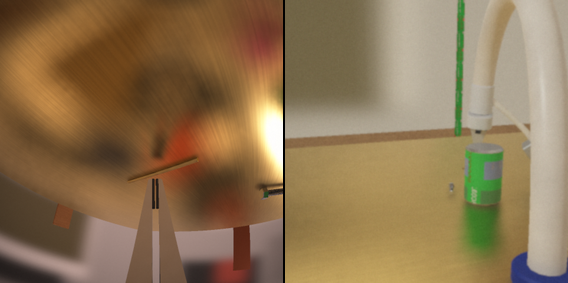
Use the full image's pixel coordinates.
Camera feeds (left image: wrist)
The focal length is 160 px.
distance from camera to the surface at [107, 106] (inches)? It's 3.2 in away.
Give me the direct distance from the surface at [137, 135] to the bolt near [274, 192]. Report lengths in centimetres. It's about 17.4 cm.
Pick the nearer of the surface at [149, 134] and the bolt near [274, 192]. Looks like the surface at [149, 134].
